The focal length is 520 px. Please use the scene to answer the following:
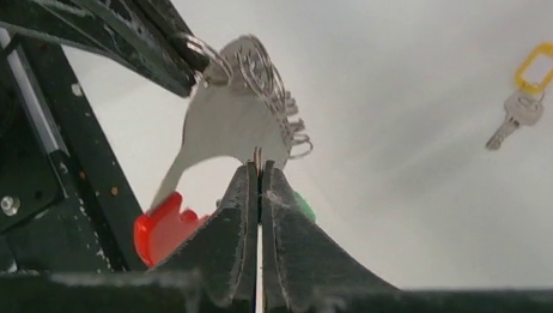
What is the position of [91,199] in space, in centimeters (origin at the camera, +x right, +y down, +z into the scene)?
(-14.1, 3.3, 39.2)

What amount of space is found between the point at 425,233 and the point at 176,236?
22.4 centimetres

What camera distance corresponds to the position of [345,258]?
87 millimetres

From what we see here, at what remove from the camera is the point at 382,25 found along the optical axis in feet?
1.375

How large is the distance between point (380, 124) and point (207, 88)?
0.815 feet

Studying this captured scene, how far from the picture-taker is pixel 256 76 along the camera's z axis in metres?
0.179

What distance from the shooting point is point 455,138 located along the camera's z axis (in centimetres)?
37.9

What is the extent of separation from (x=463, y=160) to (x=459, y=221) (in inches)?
1.77

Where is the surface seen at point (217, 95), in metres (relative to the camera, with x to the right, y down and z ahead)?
(-0.019, -0.020, 0.165)

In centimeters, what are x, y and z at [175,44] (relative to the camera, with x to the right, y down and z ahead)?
(-3.0, -3.3, 14.9)

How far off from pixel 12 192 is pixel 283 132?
0.279m

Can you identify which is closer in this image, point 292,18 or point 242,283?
point 242,283

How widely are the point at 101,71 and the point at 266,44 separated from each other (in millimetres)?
143

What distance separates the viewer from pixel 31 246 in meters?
0.378

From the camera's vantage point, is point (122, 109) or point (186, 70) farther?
point (122, 109)

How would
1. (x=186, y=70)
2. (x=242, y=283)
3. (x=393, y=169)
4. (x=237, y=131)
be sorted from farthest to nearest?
(x=393, y=169)
(x=237, y=131)
(x=186, y=70)
(x=242, y=283)

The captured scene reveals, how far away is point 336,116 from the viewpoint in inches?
15.51

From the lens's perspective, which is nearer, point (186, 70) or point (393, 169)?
point (186, 70)

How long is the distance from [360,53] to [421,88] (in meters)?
0.056

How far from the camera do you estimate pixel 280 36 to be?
425 mm

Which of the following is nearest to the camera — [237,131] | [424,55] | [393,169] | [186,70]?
[186,70]

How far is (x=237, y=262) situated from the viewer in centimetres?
8.4

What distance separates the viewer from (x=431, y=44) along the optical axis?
1.337ft
